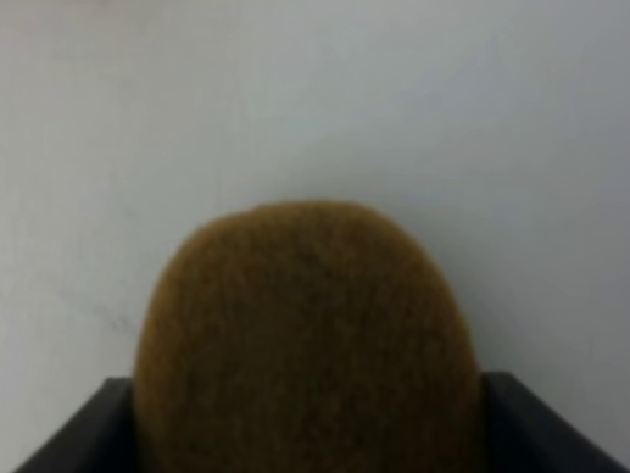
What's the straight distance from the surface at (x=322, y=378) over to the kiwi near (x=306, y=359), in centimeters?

0.4cm

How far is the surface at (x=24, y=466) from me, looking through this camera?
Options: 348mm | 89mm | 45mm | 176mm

89mm

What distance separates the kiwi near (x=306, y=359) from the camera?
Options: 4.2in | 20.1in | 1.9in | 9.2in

4.2in

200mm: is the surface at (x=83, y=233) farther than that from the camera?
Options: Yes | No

No

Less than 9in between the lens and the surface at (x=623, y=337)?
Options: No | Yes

Yes

